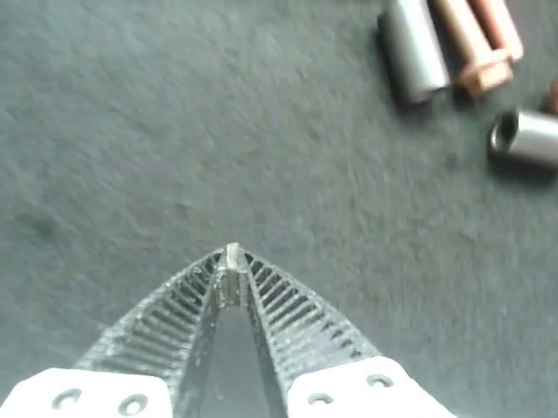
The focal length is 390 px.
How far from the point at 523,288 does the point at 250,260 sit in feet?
0.333

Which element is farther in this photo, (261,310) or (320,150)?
(320,150)

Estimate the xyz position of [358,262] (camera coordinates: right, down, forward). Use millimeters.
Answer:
(28, 19, 138)

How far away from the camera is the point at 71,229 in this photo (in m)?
0.128

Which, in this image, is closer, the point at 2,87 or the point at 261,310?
the point at 261,310

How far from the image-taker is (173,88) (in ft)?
0.444

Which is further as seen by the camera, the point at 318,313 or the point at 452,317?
the point at 452,317

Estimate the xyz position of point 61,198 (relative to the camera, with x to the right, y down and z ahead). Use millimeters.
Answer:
(-71, -3, 129)

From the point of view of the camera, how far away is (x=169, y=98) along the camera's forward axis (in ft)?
0.443

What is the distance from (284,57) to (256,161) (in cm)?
3.9

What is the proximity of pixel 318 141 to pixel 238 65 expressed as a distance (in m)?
0.039

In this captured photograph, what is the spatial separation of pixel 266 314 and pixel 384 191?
0.224ft

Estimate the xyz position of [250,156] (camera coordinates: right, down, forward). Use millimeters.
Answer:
(-10, -18, 137)

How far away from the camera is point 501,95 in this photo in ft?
0.487

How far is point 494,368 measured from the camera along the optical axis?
0.140 meters

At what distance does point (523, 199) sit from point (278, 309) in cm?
10.6

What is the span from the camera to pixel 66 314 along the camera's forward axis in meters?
0.126

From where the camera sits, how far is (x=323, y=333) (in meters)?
0.092

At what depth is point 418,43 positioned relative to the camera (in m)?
0.134

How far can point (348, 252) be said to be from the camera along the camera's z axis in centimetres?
13.8

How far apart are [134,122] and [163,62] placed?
0.023m
